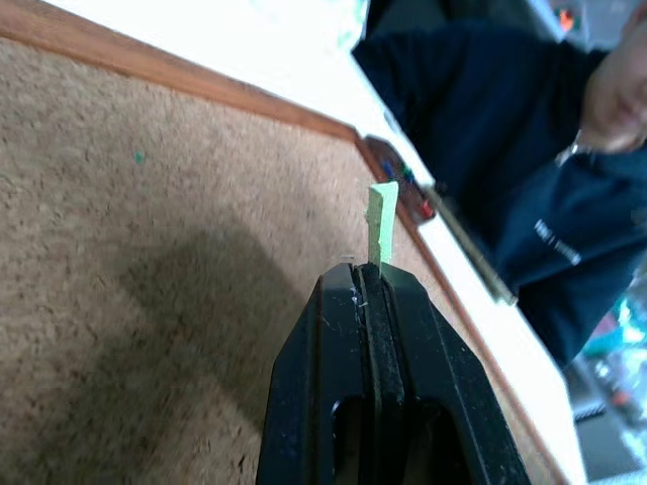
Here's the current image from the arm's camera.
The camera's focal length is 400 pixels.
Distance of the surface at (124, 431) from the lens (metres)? 0.08 m
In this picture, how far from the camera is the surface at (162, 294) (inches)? 4 in
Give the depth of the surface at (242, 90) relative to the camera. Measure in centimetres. 19 cm
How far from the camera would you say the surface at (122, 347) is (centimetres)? 8 cm
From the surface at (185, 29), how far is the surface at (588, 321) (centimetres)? 62 cm
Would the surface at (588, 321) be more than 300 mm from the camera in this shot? yes
